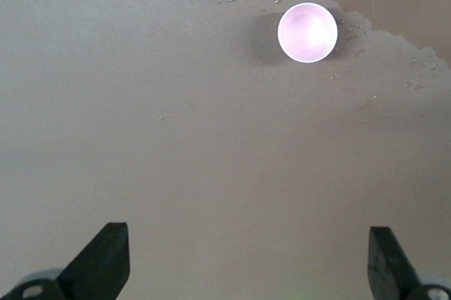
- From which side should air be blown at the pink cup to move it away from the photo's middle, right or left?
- left
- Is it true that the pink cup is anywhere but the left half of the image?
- yes
